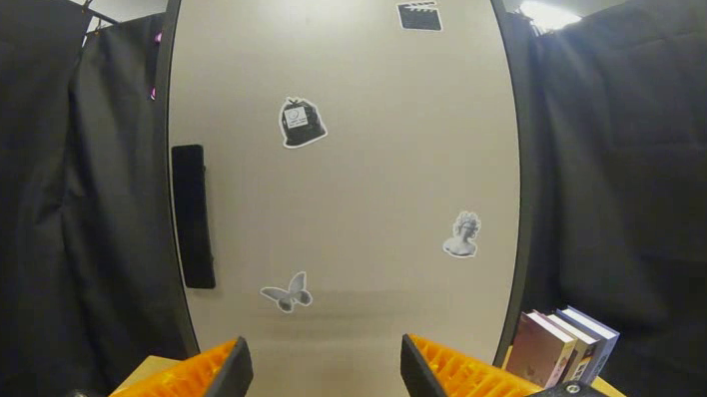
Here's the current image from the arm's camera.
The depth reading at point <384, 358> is 31.1 centimetres.
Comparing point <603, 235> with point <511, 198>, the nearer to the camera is point <511, 198>.
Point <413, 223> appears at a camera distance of 29.9 centimetres.
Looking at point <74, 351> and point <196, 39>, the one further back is point <74, 351>.
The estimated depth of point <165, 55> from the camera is 26.6 centimetres.
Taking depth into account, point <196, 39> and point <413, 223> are 30.2 centimetres apart.
